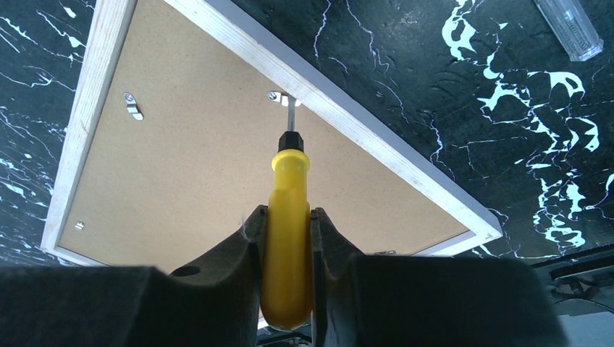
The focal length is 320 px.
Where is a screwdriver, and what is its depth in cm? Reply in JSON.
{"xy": [287, 271], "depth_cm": 11.4}
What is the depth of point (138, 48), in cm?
19.9
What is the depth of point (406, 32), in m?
0.181
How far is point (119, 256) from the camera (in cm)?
42.3
